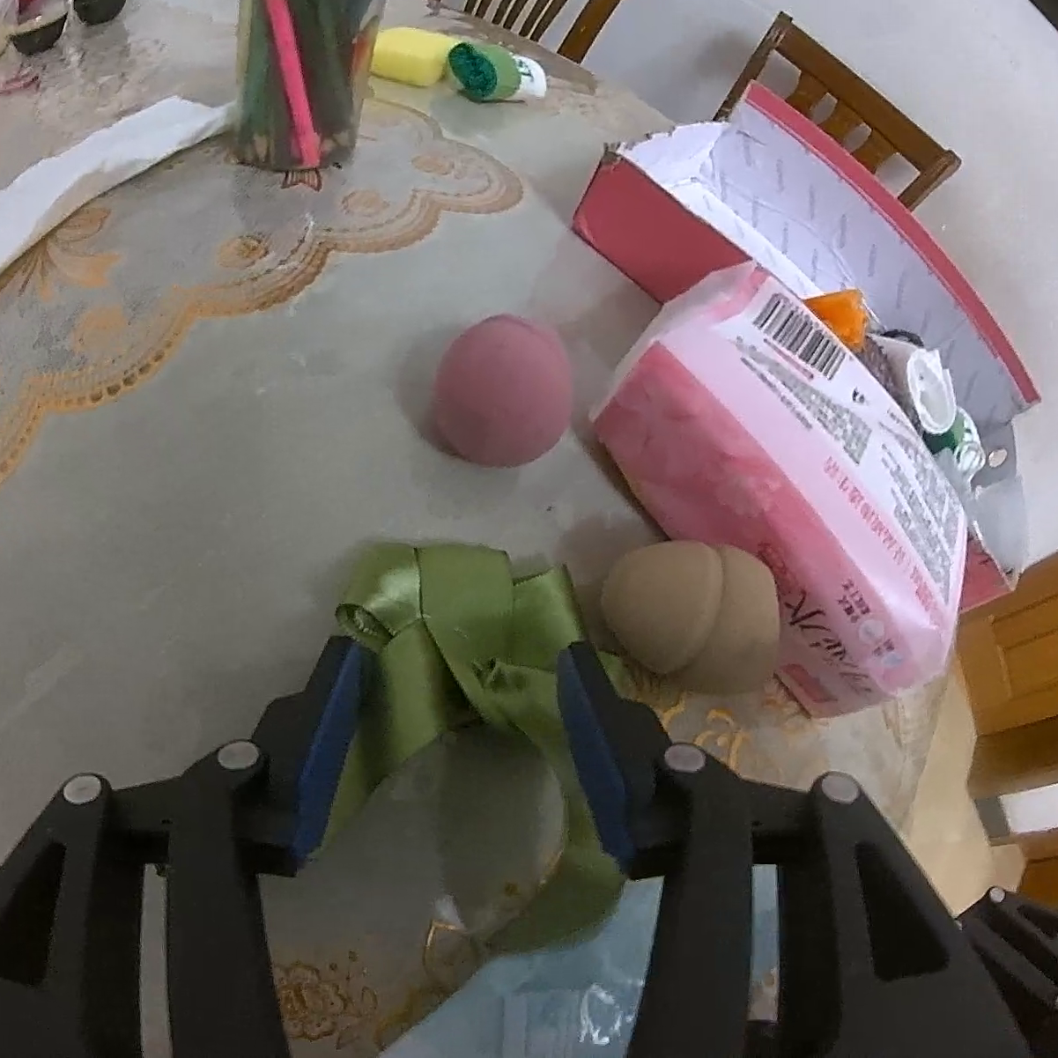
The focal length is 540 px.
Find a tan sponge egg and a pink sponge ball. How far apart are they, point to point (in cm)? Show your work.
Tan sponge egg: at (695, 618), depth: about 12.2 cm
Pink sponge ball: at (503, 394), depth: about 13.4 cm
Offset in the image plane: about 7.3 cm
Depth offset = 13.4 - 12.2 = 1.2 cm
Total distance = sqrt(offset in the image plane^2 + depth offset^2) = sqrt(7.3^2 + 1.2^2) = 7.4 cm
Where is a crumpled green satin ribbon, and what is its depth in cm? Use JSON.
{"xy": [453, 601], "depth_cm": 12.3}
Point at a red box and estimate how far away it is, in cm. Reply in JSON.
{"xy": [655, 222], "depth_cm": 19.1}
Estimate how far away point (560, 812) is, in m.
0.12
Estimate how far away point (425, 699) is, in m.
0.12
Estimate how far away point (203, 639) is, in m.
0.12
